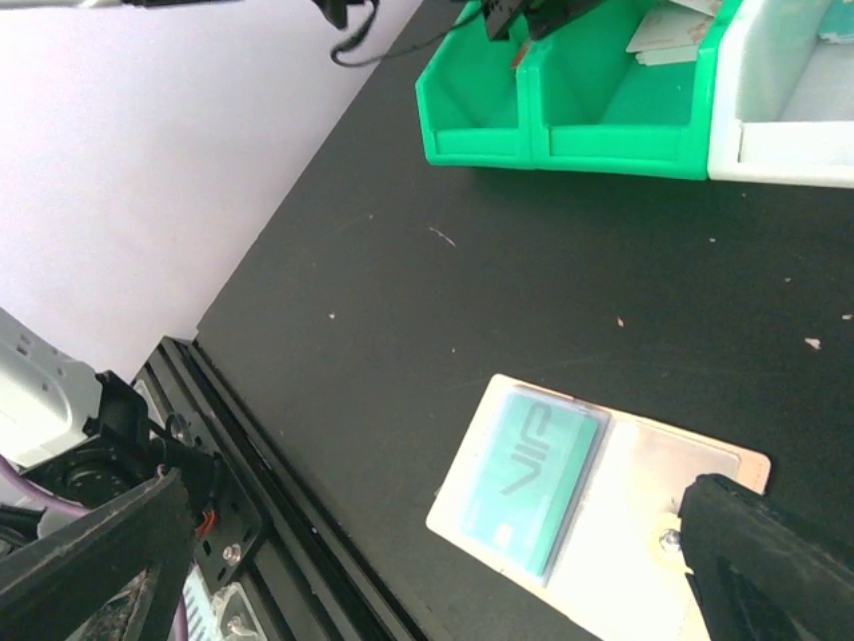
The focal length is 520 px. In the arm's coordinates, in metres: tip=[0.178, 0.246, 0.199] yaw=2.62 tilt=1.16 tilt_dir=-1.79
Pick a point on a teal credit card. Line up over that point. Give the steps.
Teal credit card: pixel (543, 434)
Spot straight below the gripper: (689, 608)
Offset right in the image ≈ -0.053 m
Offset up in the image ≈ 0.090 m
Image right, in the arm's axes = (cos(yaw), sin(yaw)) = (cos(2.62), sin(2.62)) = (-0.867, 0.498)
Image up, in the arm's axes = (-sin(yaw), cos(yaw)) = (-0.498, -0.867)
Move = offset right × image right + offset up × image up = -0.053 × (-0.867, 0.498) + 0.090 × (-0.498, -0.867) = (0.001, -0.104) m
Target = tip + move = (0.178, 0.246) + (0.001, -0.104) = (0.179, 0.142) m
Length of the move = √(0.001² + (-0.104)²) = 0.104 m
Lined up before the move (within 0.02 m)? 0.104 ≥ 0.02, so no
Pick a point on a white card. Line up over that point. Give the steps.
White card: pixel (671, 26)
Spot straight below the gripper: (689, 608)
Offset right in the image ≈ 0.090 m, ignoring height (the point only appears left of the landing spot because of the viewpoint)
Offset up in the image ≈ 0.356 m
Image right, in the arm's axes = (cos(yaw), sin(yaw)) = (cos(2.62), sin(2.62)) = (-0.867, 0.498)
Image up, in the arm's axes = (-sin(yaw), cos(yaw)) = (-0.498, -0.867)
Move = offset right × image right + offset up × image up = 0.090 × (-0.867, 0.498) + 0.356 × (-0.498, -0.867) = (-0.255, -0.264) m
Target = tip + move = (0.178, 0.246) + (-0.255, -0.264) = (-0.077, -0.018) m
Length of the move = √((-0.255)² + (-0.264)²) = 0.367 m
Lined up before the move (within 0.02 m)? 0.367 ≥ 0.02, so no
